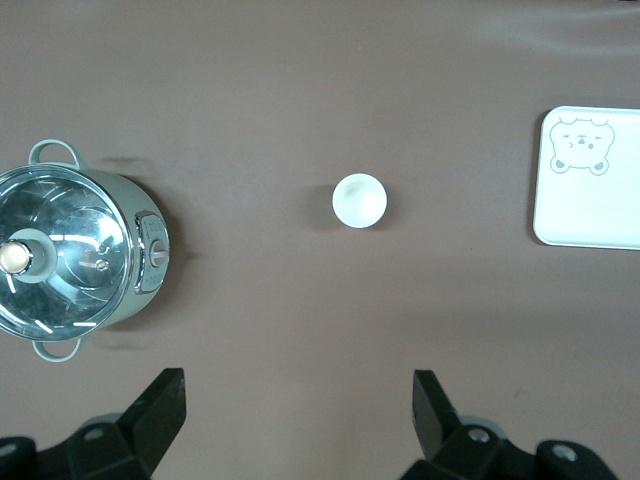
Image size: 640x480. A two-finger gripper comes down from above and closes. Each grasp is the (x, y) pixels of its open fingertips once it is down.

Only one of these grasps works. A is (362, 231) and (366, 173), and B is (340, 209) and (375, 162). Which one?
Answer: A

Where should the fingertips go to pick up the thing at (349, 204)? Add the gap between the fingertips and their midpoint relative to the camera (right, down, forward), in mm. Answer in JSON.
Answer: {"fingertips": [[339, 179], [375, 225]], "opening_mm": 90, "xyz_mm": [53, -65, 601]}

